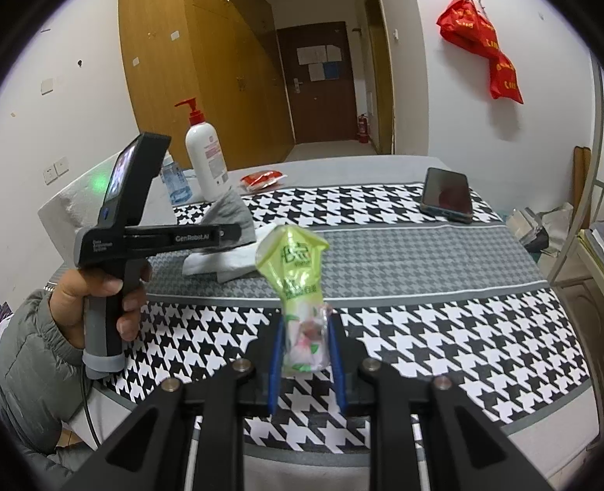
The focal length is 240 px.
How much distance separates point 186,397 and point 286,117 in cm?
370.3

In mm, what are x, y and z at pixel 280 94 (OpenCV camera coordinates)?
(-307, -2179, 2932)

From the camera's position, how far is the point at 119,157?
0.566 feet

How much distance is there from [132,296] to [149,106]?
1.68m

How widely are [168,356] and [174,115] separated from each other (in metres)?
1.59

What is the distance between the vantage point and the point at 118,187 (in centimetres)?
14.0

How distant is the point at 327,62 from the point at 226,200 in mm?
3748

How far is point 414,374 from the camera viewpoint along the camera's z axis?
0.437 feet

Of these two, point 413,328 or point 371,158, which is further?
point 371,158

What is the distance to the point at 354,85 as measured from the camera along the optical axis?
2980mm

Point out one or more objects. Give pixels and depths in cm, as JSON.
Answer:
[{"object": "green tissue pack", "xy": [301, 281], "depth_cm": 10.6}]

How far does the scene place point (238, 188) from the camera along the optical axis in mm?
446

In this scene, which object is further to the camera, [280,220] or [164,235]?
[280,220]

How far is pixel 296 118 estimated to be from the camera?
3447mm

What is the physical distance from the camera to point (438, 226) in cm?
25.9

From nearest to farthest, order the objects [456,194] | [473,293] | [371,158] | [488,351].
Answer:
1. [488,351]
2. [473,293]
3. [456,194]
4. [371,158]

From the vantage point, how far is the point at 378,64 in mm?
1932

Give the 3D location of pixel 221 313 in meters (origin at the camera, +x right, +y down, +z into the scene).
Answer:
(-0.074, 0.062, 0.206)
